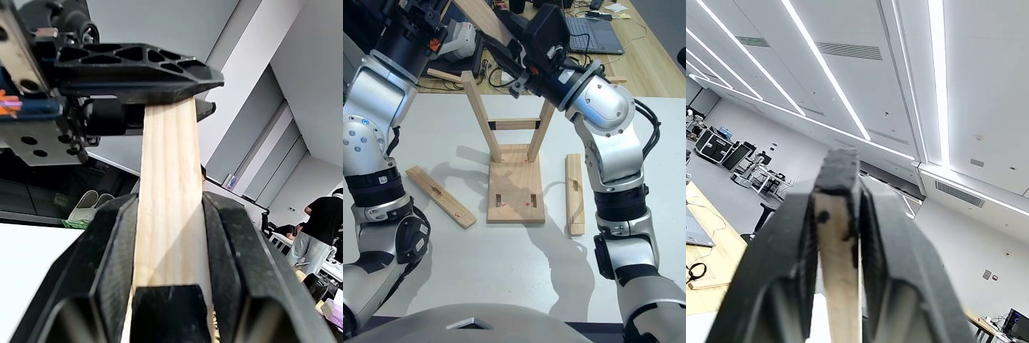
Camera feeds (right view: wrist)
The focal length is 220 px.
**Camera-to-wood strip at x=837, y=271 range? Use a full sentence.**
In this image, the depth of the wood strip at x=837, y=271 is roughly 7 centimeters.

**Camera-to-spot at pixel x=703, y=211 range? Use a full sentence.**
In this image, the depth of the spot at pixel x=703, y=211 is roughly 102 centimeters.

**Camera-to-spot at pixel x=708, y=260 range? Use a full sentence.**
In this image, the depth of the spot at pixel x=708, y=260 is roughly 69 centimeters.

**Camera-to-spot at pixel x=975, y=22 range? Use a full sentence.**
In this image, the depth of the spot at pixel x=975, y=22 is roughly 177 centimeters.

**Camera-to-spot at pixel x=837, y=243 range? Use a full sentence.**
In this image, the depth of the spot at pixel x=837, y=243 is roughly 7 centimeters.

